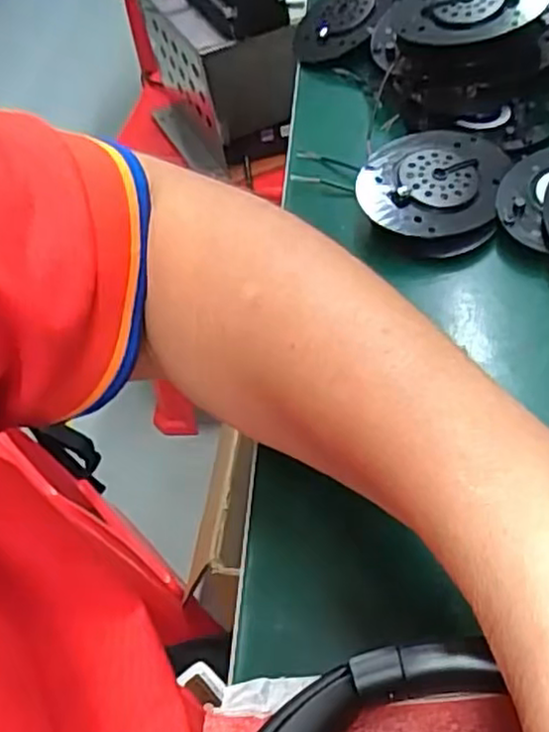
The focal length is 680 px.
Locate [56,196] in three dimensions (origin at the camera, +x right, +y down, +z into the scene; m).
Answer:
(-0.060, -0.046, 0.216)

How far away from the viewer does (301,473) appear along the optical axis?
0.260 m

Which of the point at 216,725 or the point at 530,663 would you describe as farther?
the point at 216,725

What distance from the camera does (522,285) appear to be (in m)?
0.316

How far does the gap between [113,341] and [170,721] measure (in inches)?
6.66

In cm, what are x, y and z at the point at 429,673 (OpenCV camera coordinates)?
(4.7, 9.3, 18.9)

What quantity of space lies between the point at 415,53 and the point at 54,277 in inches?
11.12

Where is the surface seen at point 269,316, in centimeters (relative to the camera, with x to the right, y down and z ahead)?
(0.0, -1.3, 20.3)

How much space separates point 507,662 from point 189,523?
1.123 meters

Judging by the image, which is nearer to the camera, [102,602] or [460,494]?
[460,494]

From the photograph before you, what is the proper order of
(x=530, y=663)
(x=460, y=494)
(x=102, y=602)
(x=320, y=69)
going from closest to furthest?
1. (x=530, y=663)
2. (x=460, y=494)
3. (x=102, y=602)
4. (x=320, y=69)

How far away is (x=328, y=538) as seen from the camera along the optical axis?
0.257 metres

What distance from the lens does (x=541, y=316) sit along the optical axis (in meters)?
0.304

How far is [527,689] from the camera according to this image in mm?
123

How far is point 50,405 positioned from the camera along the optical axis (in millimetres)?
248

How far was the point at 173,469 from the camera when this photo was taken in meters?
1.223

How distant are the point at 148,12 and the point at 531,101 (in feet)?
2.024

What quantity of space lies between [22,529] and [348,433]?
131 mm

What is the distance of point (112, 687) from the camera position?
27.7 centimetres

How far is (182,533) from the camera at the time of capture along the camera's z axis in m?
1.208

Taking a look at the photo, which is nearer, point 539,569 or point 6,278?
point 539,569

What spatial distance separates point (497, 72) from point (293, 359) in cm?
27.9

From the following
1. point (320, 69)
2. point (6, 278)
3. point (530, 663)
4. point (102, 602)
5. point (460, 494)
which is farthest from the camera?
point (320, 69)
